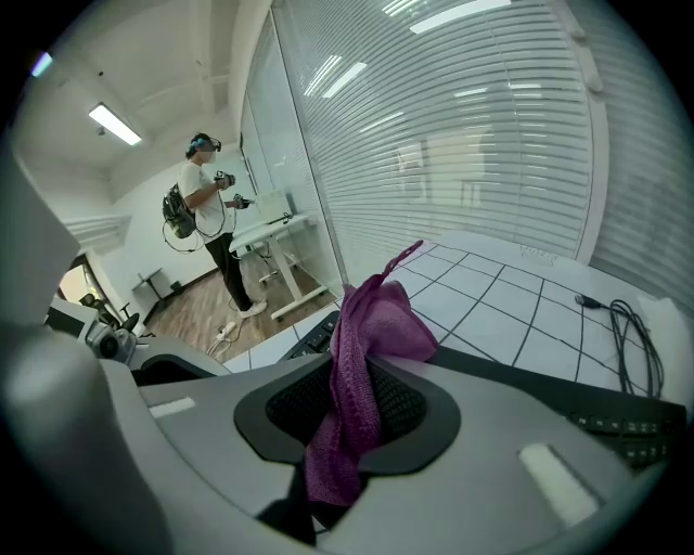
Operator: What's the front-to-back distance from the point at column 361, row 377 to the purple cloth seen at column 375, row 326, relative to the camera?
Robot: 2.1 centimeters.
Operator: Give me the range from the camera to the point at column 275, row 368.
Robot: 7.8 centimeters.
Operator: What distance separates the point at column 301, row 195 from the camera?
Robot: 114.2 centimeters.
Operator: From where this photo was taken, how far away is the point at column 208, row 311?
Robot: 178.0 centimeters.
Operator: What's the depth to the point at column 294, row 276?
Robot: 200.7 centimeters.
